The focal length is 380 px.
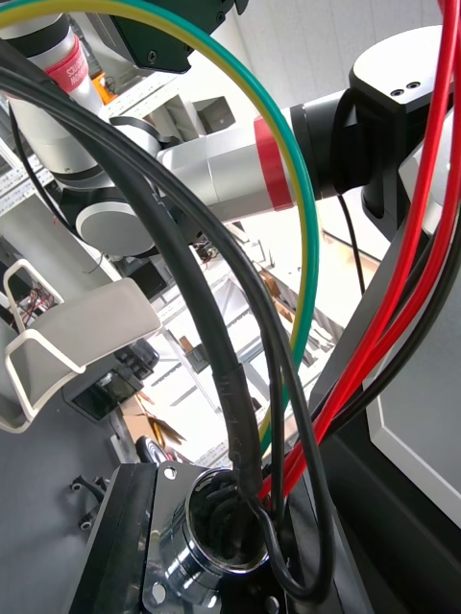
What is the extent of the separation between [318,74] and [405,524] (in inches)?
131.31

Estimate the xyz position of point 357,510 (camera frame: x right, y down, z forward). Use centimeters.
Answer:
(6.2, 9.7, 17.6)

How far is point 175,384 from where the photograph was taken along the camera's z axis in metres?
2.86

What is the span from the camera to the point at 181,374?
2895 millimetres

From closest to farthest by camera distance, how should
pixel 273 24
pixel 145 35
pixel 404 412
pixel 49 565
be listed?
pixel 145 35
pixel 404 412
pixel 49 565
pixel 273 24

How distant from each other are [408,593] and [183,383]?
2800 millimetres

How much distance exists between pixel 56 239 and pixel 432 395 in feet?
5.32

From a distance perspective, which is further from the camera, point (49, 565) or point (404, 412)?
point (49, 565)

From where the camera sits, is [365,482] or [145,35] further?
[365,482]

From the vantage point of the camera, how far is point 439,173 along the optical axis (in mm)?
181

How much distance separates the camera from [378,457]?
0.526ft

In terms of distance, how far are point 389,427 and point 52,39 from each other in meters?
0.31

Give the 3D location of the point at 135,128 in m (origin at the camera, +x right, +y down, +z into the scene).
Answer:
(-0.090, -0.176, 0.370)

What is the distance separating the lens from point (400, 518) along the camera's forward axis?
0.15 m

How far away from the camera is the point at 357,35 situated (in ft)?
8.05

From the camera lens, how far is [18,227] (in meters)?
1.46

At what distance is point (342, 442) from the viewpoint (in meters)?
0.17

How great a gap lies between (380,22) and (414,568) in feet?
9.81

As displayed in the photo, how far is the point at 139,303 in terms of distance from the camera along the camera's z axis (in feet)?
3.52

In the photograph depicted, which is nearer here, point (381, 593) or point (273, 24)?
point (381, 593)

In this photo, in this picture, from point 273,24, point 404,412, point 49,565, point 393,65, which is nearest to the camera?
point 404,412

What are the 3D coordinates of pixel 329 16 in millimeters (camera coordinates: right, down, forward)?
(697, -1971, 2534)

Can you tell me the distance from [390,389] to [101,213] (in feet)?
0.94
